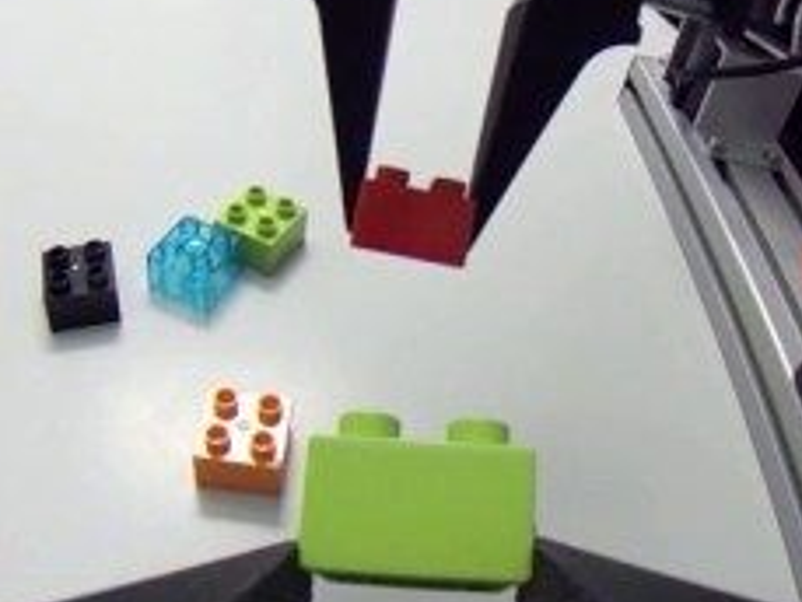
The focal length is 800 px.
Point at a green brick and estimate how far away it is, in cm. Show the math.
Pixel: (418, 505)
Edge pixels: (299, 492), (532, 511)
Size in pixels = sqrt((532 - 299)**2 + (511 - 492)**2) = 234 px
Actual size ~ 3.3 cm
Distance from the camera = focal length * actual size / size in pixels = 800 * 3.3 / 234 = 11.3 cm
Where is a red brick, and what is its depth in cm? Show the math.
Pixel: (415, 211)
Edge pixels: (360, 205), (470, 226)
Size in pixels = sqrt((470 - 360)**2 + (226 - 205)**2) = 112 px
Actual size ~ 3.0 cm
Distance from the camera = focal length * actual size / size in pixels = 800 * 3.0 / 112 = 21.4 cm
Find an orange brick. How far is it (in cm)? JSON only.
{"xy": [243, 435], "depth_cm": 27.1}
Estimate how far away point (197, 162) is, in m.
0.401
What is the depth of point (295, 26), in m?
0.522
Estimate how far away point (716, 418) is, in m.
0.335
